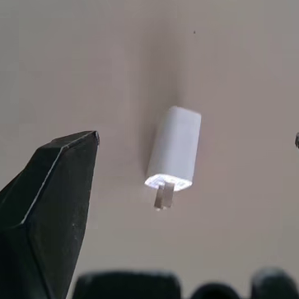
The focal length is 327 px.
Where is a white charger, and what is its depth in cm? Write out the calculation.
Pixel: (176, 147)
Opposite edges: (163, 209), (181, 108)
Size in pixels = √((181 - 163)² + (209 - 108)²) = 103 px
Actual size ≈ 6.6 cm
Depth = focal length · actual size / size in pixels = 327 · 6.6 / 103 = 21.0 cm
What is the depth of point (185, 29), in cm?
29.2
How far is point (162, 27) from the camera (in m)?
0.284
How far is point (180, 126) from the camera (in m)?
0.216
